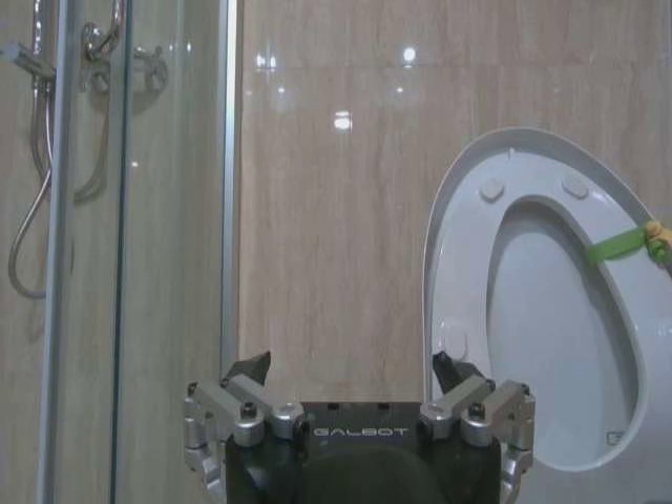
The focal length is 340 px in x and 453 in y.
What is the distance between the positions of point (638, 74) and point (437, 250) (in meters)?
0.748

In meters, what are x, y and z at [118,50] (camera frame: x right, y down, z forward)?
(-0.298, -0.213, 0.463)

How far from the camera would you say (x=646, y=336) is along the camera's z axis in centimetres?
46.7

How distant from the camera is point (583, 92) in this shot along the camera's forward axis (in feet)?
2.802

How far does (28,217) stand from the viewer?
88.5cm

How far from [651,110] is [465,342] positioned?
0.791m

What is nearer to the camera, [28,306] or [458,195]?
[458,195]

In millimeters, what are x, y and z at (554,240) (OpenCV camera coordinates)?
(363, -23, 566)

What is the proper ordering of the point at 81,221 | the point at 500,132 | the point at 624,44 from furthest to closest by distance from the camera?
1. the point at 624,44
2. the point at 500,132
3. the point at 81,221

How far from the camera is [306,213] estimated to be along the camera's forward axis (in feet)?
2.868

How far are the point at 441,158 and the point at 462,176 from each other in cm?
27.7

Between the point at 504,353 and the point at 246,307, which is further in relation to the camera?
the point at 246,307

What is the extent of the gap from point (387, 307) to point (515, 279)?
0.338 metres

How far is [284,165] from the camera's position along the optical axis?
0.885 meters

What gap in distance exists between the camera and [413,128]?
87.2 centimetres

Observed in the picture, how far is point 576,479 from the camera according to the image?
43.6cm

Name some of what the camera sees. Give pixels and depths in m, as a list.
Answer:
- lid [557, 315]: 0.545 m

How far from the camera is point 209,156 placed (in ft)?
2.579
